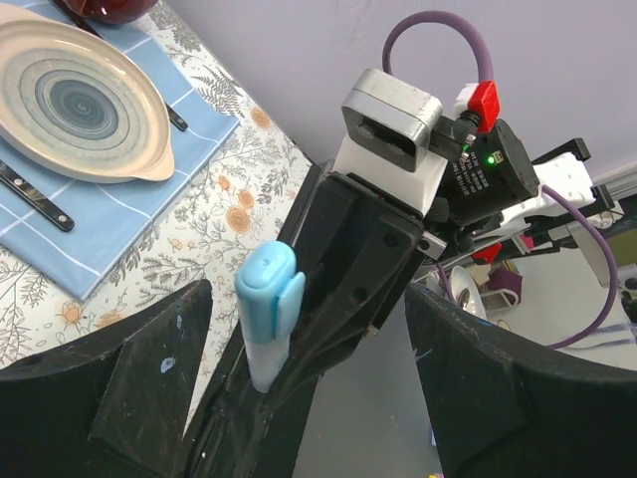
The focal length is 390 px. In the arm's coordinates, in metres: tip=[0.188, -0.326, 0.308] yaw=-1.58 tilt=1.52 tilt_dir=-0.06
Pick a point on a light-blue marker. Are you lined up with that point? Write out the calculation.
Light-blue marker: at (269, 283)
Going straight down, the gripper lands at: (62, 407)
Error right in the image ≈ -0.027 m (measured parallel to the ground, though from here the point appears right of the landing spot)
Error up in the image ≈ -0.013 m (measured parallel to the ground, though from here the point appears above the landing spot)
Image right, in the arm's axes = (cos(yaw), sin(yaw)) = (cos(-1.58), sin(-1.58)) = (-0.009, -1.000)
Image up, in the arm's axes = (-sin(yaw), cos(yaw)) = (1.000, -0.009)
Move = error right × image right + error up × image up = -0.027 × (-0.009, -1.000) + (-0.013) × (1.000, -0.009) = (-0.013, 0.027) m
Goal = tip + move = (0.188, -0.326) + (-0.013, 0.027) = (0.175, -0.299) m
Distance to move = √((-0.013)² + 0.027²) = 0.030 m
Lined up (within 0.02 m)? 0.030 ≥ 0.02, so no
